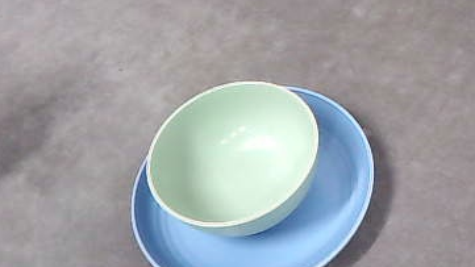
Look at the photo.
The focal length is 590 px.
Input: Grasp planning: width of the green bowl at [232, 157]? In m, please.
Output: About 0.13 meters across.
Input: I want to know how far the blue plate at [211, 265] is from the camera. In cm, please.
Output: Roughly 46 centimeters from the viewpoint.
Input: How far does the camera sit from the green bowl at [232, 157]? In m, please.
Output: The green bowl at [232, 157] sits about 0.50 meters away.
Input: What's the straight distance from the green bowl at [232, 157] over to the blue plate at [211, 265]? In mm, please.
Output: About 96 millimeters, straight-line.
